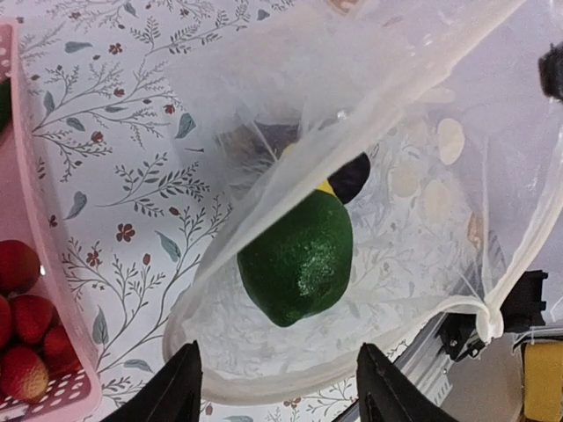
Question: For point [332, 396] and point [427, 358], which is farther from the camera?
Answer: Point [427, 358]

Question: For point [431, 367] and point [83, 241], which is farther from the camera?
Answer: Point [431, 367]

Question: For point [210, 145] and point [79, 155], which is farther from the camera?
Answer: Point [210, 145]

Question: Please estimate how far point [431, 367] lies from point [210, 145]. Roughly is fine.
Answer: About 42 centimeters

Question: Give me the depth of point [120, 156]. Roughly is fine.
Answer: About 24 centimeters

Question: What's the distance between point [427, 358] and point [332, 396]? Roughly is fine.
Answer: About 18 centimeters

